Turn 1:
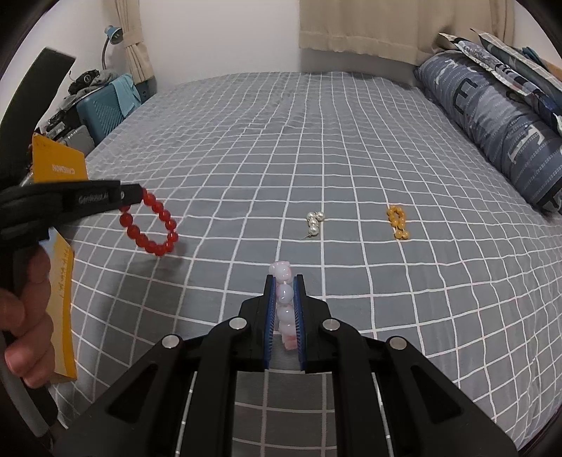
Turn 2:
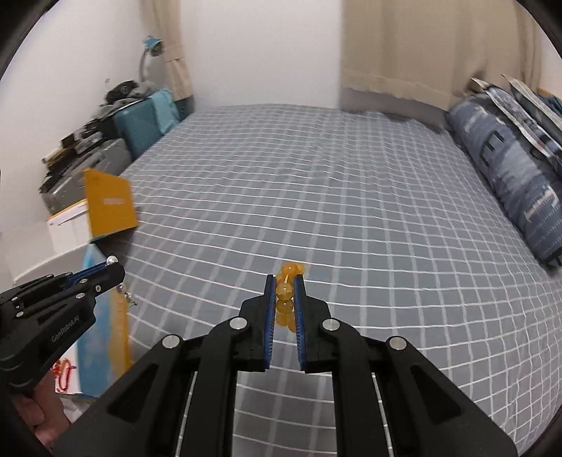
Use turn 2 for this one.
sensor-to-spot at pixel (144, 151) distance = 84 cm
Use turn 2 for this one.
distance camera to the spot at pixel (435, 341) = 24 cm
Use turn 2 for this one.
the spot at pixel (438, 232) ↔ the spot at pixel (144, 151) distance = 120 cm
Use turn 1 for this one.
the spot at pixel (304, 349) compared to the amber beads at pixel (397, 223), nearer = the spot at pixel (304, 349)
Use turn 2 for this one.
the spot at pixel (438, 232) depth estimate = 42 cm
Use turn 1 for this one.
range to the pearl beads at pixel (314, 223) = 27 cm
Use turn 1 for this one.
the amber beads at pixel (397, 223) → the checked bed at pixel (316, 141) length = 28 cm
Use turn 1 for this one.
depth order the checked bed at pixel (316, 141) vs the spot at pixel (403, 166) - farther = the checked bed at pixel (316, 141)
